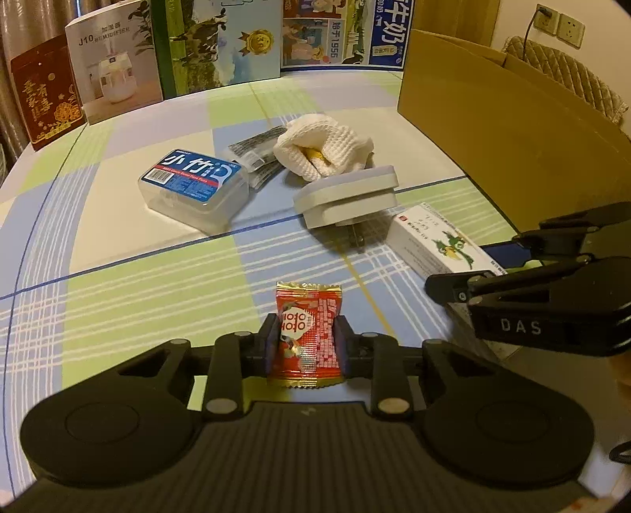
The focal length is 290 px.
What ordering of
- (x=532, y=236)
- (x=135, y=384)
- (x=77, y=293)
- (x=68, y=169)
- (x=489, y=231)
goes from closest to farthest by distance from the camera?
1. (x=135, y=384)
2. (x=532, y=236)
3. (x=77, y=293)
4. (x=489, y=231)
5. (x=68, y=169)

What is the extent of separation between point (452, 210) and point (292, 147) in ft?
0.51

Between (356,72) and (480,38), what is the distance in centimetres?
57.7

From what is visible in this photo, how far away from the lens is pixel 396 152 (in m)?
0.30

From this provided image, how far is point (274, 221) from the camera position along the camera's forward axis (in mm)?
228

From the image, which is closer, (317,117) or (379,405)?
(379,405)

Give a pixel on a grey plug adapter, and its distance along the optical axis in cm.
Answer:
[347,195], 17.8 cm

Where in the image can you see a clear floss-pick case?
(195, 186)

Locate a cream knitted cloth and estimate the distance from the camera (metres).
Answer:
(323, 148), 0.228 metres

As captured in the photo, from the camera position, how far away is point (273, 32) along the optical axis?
0.38 meters

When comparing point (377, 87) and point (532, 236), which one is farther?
point (377, 87)

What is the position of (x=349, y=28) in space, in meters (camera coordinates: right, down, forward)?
(0.078, -0.420, 0.436)

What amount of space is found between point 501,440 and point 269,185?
0.809ft

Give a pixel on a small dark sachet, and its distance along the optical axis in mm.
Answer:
(256, 156), 244 mm

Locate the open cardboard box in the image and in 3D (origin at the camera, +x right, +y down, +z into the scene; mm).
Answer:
(493, 130), at (181, -117, 228)

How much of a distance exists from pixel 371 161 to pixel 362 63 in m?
0.36

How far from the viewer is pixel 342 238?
22.1 centimetres

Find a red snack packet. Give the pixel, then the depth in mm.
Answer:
[306, 336], 150 mm

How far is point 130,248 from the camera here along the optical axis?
0.669ft

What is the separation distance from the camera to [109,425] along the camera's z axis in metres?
0.04

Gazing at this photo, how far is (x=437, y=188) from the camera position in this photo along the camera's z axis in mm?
269

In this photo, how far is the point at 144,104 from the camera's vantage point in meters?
0.38

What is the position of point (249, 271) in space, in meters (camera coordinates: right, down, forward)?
(-0.040, 0.014, 0.198)
